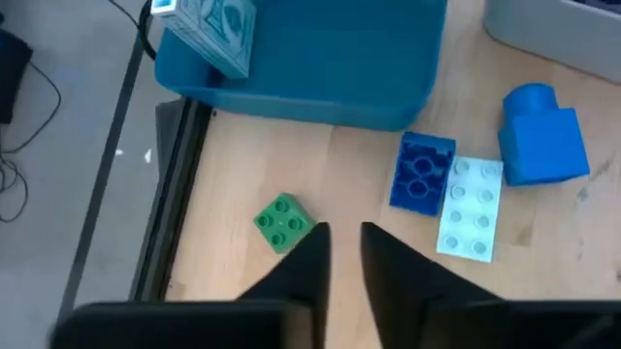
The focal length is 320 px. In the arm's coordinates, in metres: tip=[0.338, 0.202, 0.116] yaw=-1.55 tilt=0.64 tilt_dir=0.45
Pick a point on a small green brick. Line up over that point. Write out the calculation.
Small green brick: at (284, 222)
Spot straight below the gripper: (378, 241)
Offset right in the picture ≈ -0.062 m
Offset up in the picture ≈ 0.013 m
Picture right, in the arm's axes = (cos(yaw), sin(yaw)) = (cos(-1.55), sin(-1.55)) = (0.021, -1.000)
Picture up, in the arm's axes = (-sin(yaw), cos(yaw)) = (1.000, 0.021)
Move = offset right × picture right + offset up × picture up = -0.062 × (0.021, -1.000) + 0.013 × (1.000, 0.021) = (0.012, 0.062) m
Target = tip + move = (0.338, 0.202) + (0.012, 0.062) = (0.350, 0.264) m
Length of the move = √(0.012² + 0.062²) = 0.063 m
Lined up before moving (within 0.02 m)? 0.063 ≥ 0.02, so no
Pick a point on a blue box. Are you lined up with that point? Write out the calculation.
Blue box: at (320, 58)
Spot straight below the gripper: (378, 241)
Offset right in the picture ≈ -0.038 m
Offset up in the picture ≈ 0.147 m
Picture right, in the arm's axes = (cos(yaw), sin(yaw)) = (cos(-1.55), sin(-1.55)) = (0.021, -1.000)
Picture up, in the arm's axes = (-sin(yaw), cos(yaw)) = (1.000, 0.021)
Move = offset right × picture right + offset up × picture up = -0.038 × (0.021, -1.000) + 0.147 × (1.000, 0.021) = (0.146, 0.041) m
Target = tip + move = (0.338, 0.202) + (0.146, 0.041) = (0.484, 0.243) m
Length of the move = √(0.146² + 0.041²) = 0.152 m
Lined up (within 0.02 m)? 0.152 ≥ 0.02, so no
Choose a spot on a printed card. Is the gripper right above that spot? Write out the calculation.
Printed card: at (207, 31)
Spot straight below the gripper: (378, 241)
Offset right in the picture ≈ -0.101 m
Offset up in the picture ≈ 0.140 m
Picture right, in the arm's axes = (cos(yaw), sin(yaw)) = (cos(-1.55), sin(-1.55)) = (0.021, -1.000)
Picture up, in the arm's axes = (-sin(yaw), cos(yaw)) = (1.000, 0.021)
Move = offset right × picture right + offset up × picture up = -0.101 × (0.021, -1.000) + 0.140 × (1.000, 0.021) = (0.138, 0.104) m
Target = tip + move = (0.338, 0.202) + (0.138, 0.104) = (0.476, 0.306) m
Length of the move = √(0.138² + 0.104²) = 0.173 m
Lined up (within 0.02 m)? 0.173 ≥ 0.02, so no
